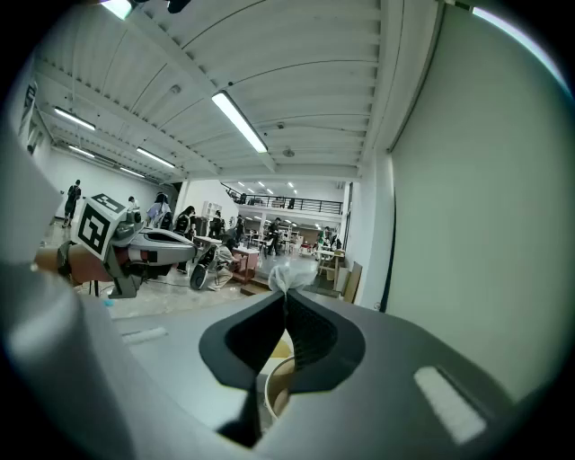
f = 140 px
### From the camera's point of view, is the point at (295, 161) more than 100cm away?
Yes

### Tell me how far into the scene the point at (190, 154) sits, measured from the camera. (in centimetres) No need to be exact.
285

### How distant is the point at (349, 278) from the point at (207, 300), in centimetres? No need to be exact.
243

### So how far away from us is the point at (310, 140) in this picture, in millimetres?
2066

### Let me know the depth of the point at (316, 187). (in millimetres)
5250

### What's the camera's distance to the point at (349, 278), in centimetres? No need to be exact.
223

